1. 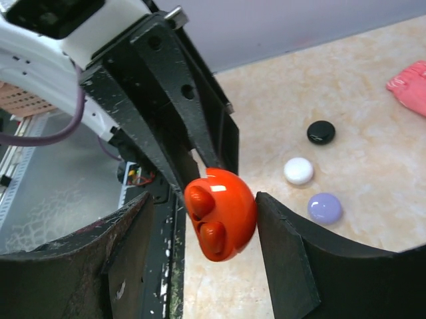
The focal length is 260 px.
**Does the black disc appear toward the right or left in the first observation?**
right

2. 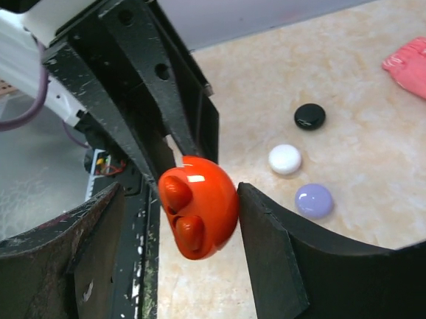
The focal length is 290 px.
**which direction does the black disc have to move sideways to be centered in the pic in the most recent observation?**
left

